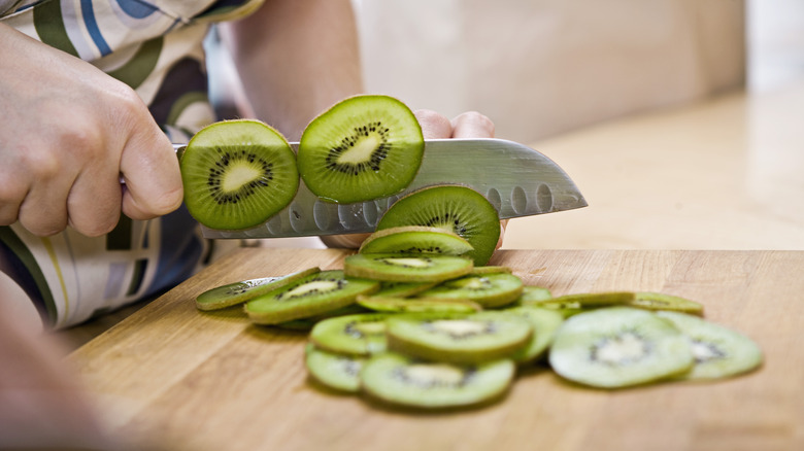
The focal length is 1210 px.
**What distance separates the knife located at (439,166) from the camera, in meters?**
0.528 meters

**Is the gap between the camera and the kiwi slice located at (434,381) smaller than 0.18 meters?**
No

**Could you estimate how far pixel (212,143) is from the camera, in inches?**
20.2 inches

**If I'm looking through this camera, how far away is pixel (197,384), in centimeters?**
43.3 centimeters

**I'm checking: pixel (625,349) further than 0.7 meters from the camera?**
No

